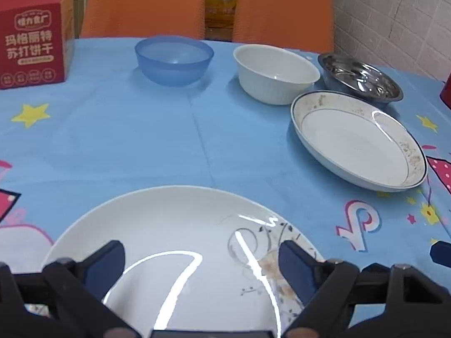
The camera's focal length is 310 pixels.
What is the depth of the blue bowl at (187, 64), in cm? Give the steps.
Physical size ≈ 8.6 cm
Edges: (137, 59), (209, 62)
Size in the image = √((209 - 137)² + (62 - 59)²) = 72 px
Distance from the camera = focal length × physical size / size in the image = 310 × 8.6 / 72 = 37.0 cm
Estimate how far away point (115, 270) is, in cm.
12.5
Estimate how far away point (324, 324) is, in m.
0.065
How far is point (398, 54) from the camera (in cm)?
83.3
